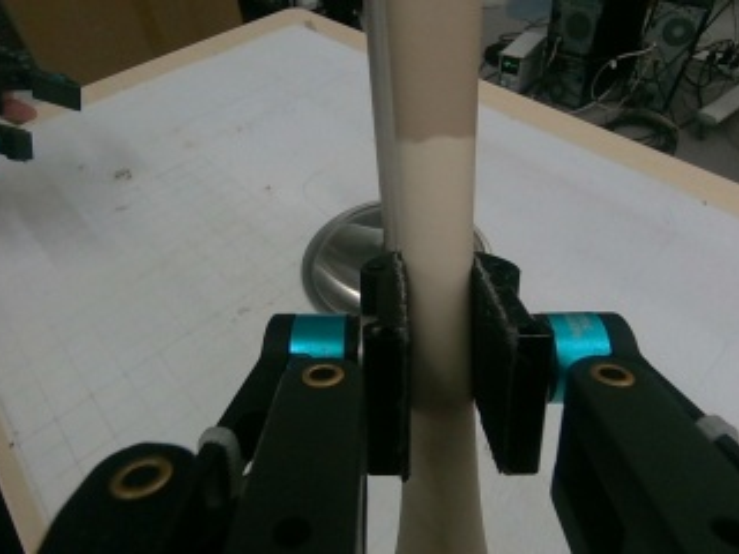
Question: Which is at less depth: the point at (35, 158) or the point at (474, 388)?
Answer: point at (474, 388)

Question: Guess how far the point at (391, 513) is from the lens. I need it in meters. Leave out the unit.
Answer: 0.269

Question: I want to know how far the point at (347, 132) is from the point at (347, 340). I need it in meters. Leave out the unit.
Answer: 0.472

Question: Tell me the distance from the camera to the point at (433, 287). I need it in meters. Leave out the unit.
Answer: 0.094

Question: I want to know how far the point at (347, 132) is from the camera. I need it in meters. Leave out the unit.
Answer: 0.524

